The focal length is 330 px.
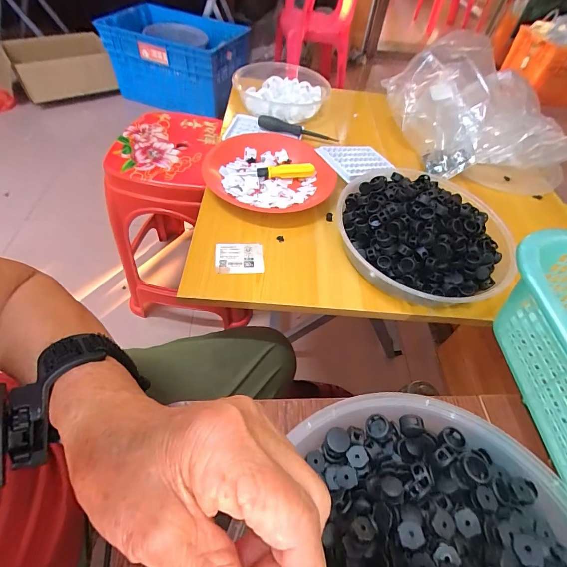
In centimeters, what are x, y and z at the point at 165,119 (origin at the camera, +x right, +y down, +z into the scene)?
(-24.7, -34.4, 68.3)

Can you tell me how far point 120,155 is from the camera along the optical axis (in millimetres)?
608

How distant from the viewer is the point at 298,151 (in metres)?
0.527

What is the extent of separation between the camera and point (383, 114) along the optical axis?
2.610ft

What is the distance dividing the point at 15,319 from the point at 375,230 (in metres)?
0.363

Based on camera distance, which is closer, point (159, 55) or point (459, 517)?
point (459, 517)

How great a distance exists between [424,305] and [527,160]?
1.346ft

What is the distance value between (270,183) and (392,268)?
221 mm

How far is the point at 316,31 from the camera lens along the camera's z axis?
1763 millimetres

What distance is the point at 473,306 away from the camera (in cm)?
39.8

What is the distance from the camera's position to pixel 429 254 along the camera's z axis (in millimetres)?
384

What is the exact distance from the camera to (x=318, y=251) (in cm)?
49.2

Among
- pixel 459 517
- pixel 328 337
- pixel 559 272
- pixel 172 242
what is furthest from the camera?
pixel 172 242

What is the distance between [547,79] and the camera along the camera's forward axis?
1.990 meters

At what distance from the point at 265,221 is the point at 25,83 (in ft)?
5.220

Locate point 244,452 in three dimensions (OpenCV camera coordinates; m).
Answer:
(-0.014, 0.060, 0.116)

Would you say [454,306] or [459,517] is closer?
[459,517]

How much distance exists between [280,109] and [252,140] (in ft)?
0.311

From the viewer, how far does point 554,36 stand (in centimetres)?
187.8

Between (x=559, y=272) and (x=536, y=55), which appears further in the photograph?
(x=536, y=55)

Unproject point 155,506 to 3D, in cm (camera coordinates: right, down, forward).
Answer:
(-4.5, 7.8, 11.4)

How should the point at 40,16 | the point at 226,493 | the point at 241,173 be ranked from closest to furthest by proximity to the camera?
the point at 226,493 < the point at 241,173 < the point at 40,16

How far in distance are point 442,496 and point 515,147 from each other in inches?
23.87
